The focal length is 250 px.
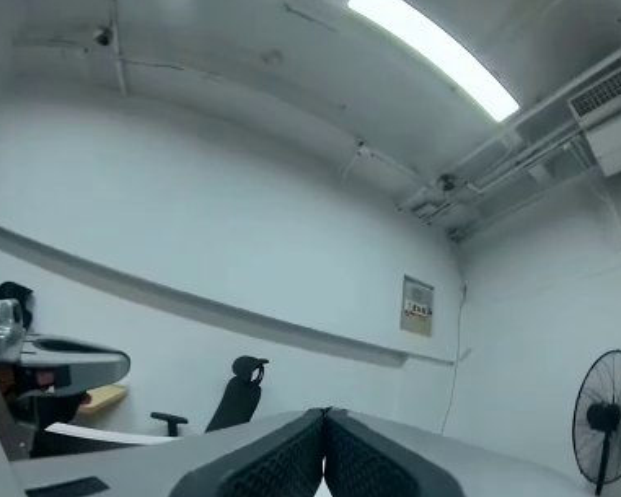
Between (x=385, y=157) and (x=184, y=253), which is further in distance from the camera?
(x=385, y=157)

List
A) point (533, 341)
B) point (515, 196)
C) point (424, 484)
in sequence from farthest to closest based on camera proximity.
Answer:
point (515, 196) → point (533, 341) → point (424, 484)

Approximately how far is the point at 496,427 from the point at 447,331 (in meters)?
1.09

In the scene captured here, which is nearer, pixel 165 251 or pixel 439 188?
pixel 165 251

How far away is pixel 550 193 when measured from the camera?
186.9 cm

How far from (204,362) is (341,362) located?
3.548ft

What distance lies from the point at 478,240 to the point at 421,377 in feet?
5.73

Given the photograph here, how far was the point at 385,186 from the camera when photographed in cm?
255.7

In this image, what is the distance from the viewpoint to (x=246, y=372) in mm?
1331

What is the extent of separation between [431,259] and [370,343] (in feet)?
4.10

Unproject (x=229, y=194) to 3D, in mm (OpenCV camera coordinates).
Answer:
(-650, -437, 1941)

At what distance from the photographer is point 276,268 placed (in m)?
1.87

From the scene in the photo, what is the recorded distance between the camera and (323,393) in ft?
5.74

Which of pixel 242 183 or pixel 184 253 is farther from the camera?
pixel 242 183

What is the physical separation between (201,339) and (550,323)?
2.85 metres

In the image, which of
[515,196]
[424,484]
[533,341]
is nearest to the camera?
[424,484]

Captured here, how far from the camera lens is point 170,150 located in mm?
1888

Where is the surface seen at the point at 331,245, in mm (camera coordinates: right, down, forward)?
(182, -30, 2126)

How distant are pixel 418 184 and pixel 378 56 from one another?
49.69 inches

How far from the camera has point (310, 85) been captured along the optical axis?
6.502 feet

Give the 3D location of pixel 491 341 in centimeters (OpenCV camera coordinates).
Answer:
(179.8, 88.2, 196.6)

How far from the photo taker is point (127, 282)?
1.53 metres

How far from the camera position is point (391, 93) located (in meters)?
1.88
